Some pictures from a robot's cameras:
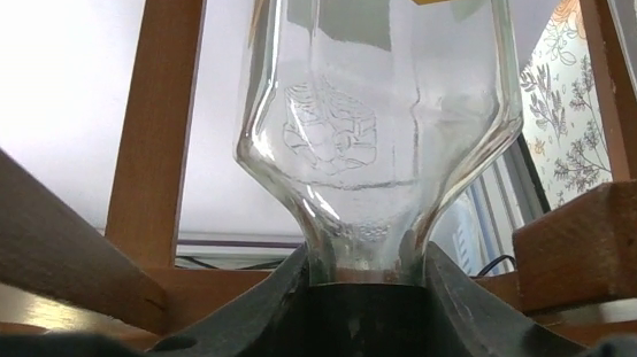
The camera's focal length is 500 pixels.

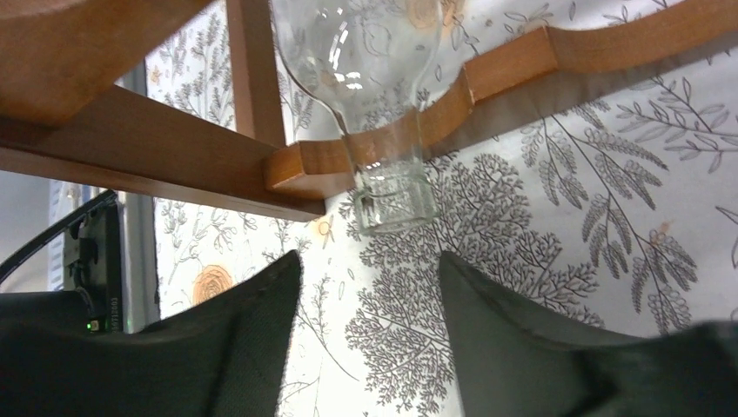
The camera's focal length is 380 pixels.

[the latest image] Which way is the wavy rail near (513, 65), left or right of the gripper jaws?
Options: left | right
right
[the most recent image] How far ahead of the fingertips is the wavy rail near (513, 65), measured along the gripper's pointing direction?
2.5 cm
